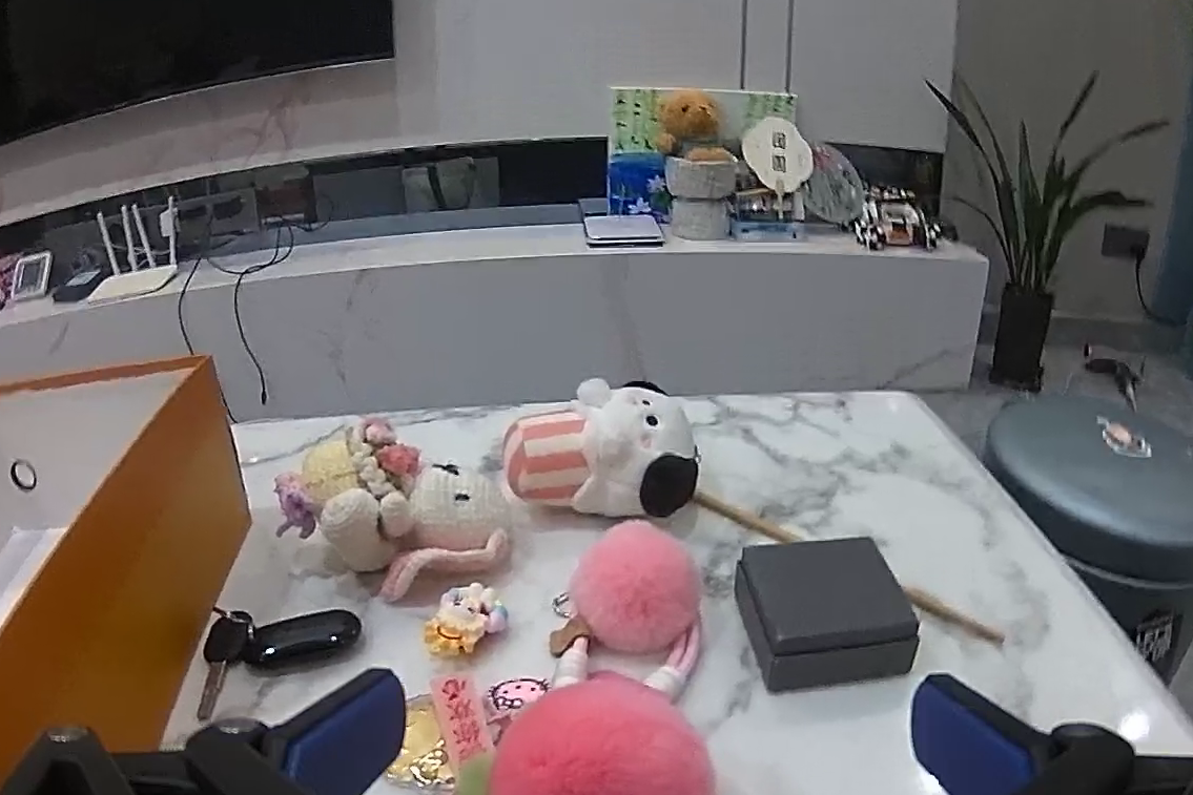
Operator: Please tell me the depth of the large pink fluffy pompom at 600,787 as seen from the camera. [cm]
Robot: The camera is 24.1cm from the large pink fluffy pompom at 600,787.
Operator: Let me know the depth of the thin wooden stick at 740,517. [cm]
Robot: Maybe 47.1cm.
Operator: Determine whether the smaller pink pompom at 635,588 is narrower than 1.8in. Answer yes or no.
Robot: no
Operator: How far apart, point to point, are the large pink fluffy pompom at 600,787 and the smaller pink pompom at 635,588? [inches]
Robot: Looks like 5.0in.
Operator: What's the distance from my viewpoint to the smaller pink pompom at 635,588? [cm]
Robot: Roughly 35.6cm from the viewpoint.
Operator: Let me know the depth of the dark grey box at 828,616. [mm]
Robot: Close to 348mm.
